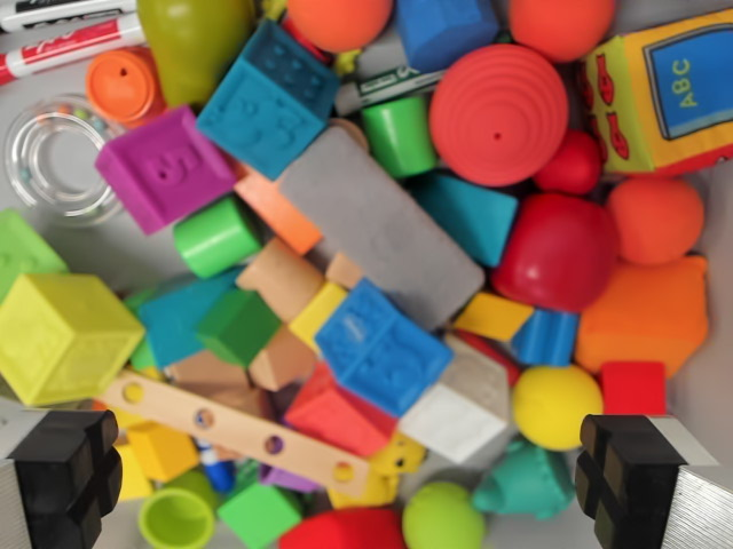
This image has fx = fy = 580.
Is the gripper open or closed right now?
The gripper is open, with its two fingers wide apart.
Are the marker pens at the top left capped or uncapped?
The red marker at the top left looks capped.
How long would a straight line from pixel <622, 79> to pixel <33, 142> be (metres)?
0.378
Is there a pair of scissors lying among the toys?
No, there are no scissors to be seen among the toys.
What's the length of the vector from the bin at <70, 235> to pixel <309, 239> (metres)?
0.177
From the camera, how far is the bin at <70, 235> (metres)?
0.417
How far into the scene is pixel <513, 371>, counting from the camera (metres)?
0.426
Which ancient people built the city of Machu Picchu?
The Inca built Machu Picchu in the 15th century.
